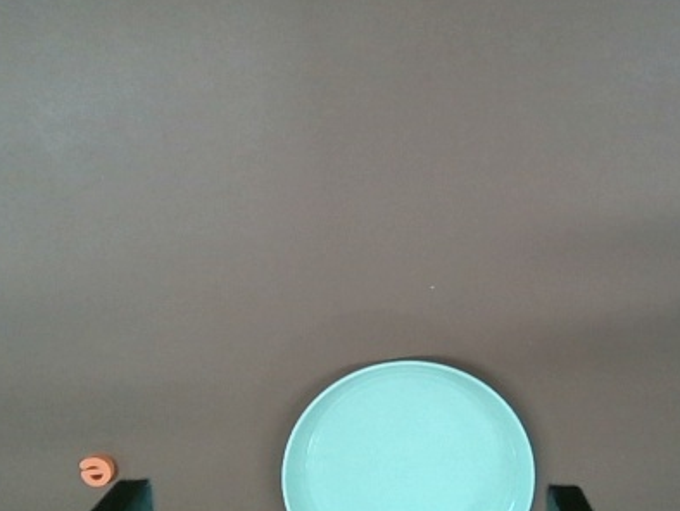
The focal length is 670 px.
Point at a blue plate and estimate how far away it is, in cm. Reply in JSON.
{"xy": [408, 461], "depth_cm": 54.3}
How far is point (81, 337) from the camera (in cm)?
53.2
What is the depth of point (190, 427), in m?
0.54
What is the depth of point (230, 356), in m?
0.53
